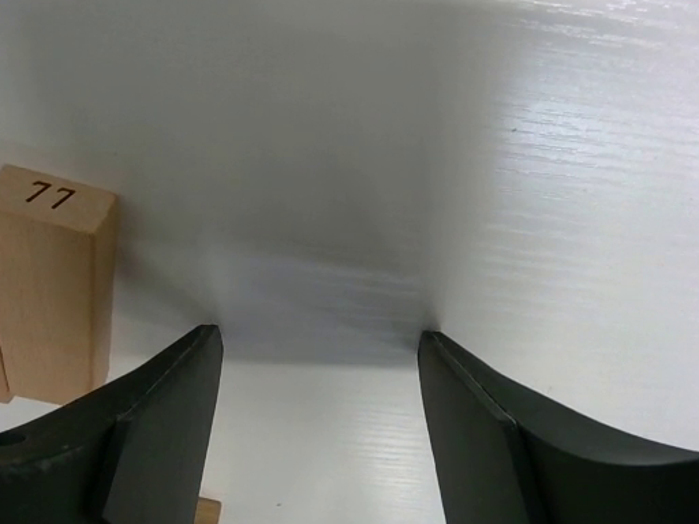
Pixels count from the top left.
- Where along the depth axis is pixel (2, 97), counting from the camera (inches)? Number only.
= 3.9
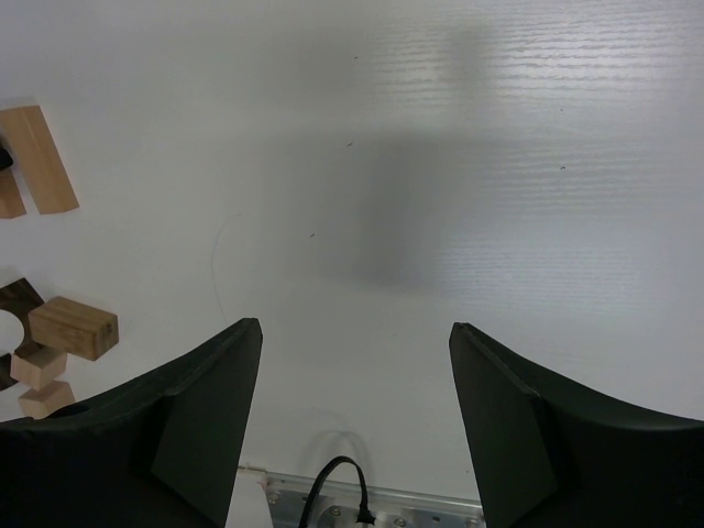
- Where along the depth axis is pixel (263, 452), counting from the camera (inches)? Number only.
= 15.6
